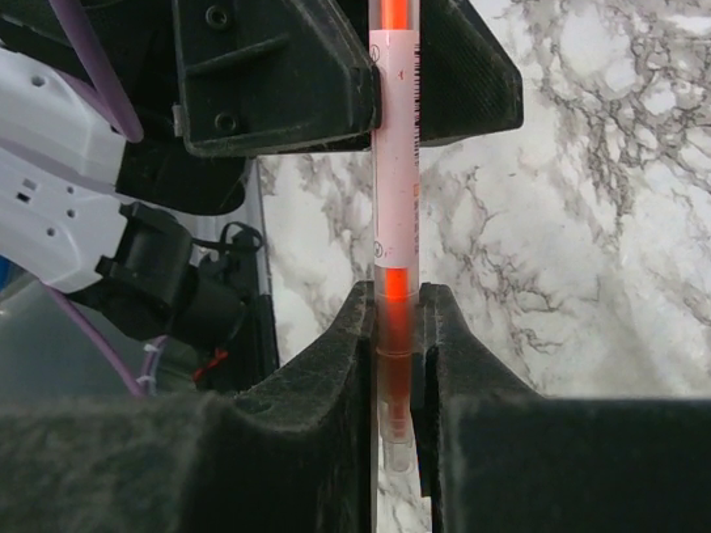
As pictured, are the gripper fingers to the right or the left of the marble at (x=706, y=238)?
left

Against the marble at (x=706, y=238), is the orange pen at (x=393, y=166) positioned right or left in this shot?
left

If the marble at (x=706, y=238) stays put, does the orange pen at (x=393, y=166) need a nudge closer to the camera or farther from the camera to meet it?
farther

